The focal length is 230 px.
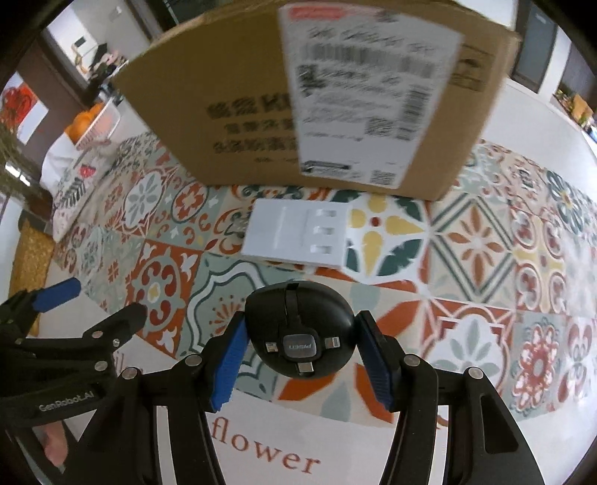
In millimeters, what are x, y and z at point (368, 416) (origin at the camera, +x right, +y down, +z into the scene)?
(47, 111, 127)

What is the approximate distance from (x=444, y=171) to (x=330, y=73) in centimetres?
9.7

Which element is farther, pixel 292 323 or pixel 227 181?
pixel 227 181

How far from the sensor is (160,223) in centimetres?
21.7

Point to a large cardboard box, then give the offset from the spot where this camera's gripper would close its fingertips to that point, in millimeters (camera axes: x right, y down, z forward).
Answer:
(317, 93), offset (7, -120, -33)

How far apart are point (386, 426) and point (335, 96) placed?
207 mm

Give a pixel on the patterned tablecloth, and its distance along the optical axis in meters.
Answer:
(485, 261), 0.143 meters

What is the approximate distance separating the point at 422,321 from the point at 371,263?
57 mm

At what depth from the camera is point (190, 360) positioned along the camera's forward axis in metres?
0.07

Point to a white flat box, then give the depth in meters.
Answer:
[299, 235], 0.162 meters

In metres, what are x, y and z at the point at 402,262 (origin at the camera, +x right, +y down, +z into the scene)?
(0.074, 0.004, 0.158)

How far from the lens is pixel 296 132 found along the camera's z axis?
12.8 centimetres

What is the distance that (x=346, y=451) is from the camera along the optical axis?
0.12 m

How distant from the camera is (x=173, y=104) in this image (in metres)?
0.11

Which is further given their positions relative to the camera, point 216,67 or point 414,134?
point 414,134

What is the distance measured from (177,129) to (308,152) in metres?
0.10

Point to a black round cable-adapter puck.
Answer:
(299,332)

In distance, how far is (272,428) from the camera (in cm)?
13.5

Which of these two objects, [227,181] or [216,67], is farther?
[227,181]

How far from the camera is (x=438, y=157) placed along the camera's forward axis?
11.6 cm

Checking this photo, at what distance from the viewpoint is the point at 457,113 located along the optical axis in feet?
0.27
